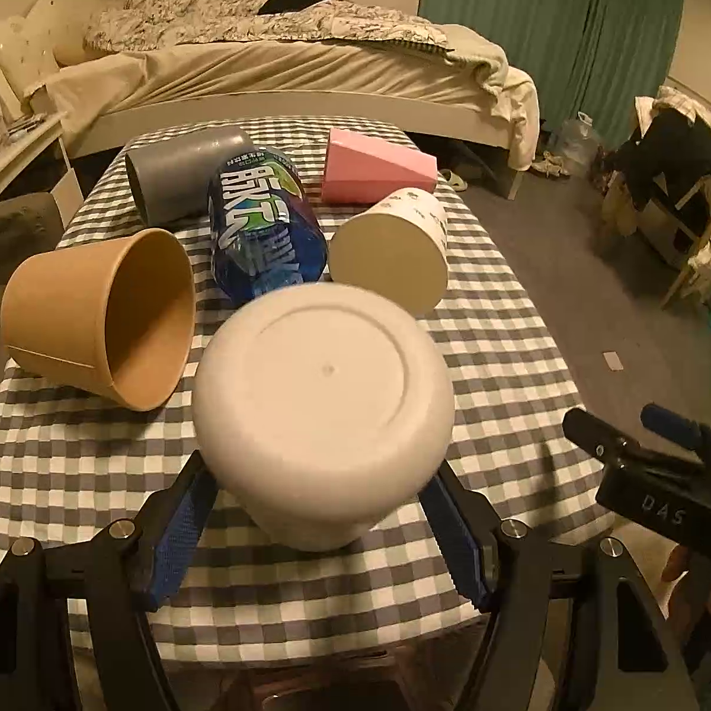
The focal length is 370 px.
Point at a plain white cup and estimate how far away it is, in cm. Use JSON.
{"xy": [323, 409], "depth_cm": 8.1}
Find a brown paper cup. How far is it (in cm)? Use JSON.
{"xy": [104, 314], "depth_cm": 12.5}
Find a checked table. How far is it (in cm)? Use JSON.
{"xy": [502, 373], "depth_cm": 21.0}
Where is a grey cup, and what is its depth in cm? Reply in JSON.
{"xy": [187, 172], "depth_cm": 24.0}
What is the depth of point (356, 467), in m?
0.07
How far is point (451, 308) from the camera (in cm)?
23.9
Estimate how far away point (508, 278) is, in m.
0.26
